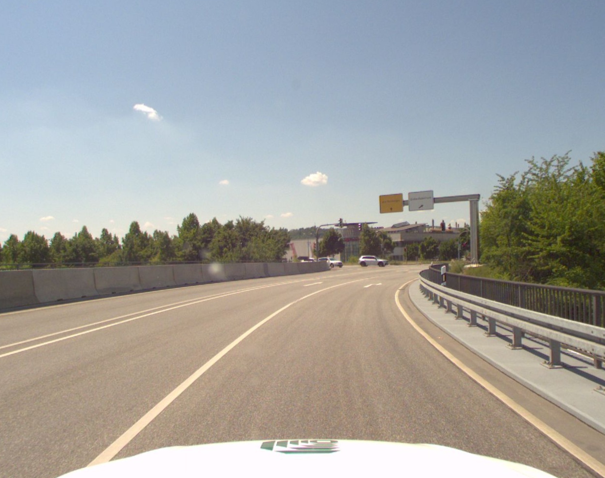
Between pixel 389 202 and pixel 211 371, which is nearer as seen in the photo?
pixel 211 371

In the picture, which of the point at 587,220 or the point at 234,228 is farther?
the point at 234,228

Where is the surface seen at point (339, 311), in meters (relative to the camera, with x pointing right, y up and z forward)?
(1.10, -2.24, 14.58)

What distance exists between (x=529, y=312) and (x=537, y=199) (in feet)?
115

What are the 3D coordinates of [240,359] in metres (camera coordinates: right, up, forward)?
(-1.00, -1.91, 7.45)

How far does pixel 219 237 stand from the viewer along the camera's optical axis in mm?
58770

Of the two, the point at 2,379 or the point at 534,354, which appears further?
the point at 534,354

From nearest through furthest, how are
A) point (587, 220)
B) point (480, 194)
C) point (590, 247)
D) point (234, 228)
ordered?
point (587, 220) → point (590, 247) → point (480, 194) → point (234, 228)

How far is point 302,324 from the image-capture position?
11.7 meters

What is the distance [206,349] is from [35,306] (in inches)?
389

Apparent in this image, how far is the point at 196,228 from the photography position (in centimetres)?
7019

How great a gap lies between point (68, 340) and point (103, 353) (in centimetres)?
171

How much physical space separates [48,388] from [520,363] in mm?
6258

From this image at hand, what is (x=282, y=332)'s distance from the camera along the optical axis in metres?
10.2

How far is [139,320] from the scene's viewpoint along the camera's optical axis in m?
12.2

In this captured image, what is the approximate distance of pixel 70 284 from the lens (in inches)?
684

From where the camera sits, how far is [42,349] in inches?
325

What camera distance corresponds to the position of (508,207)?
37.1 metres

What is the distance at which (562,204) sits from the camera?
34.6 m

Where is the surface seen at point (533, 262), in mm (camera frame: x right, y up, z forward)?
(16596, -1721, 34559)

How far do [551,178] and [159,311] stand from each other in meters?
35.7

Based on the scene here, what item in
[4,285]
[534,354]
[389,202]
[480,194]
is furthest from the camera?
[389,202]

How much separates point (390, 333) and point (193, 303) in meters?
8.90
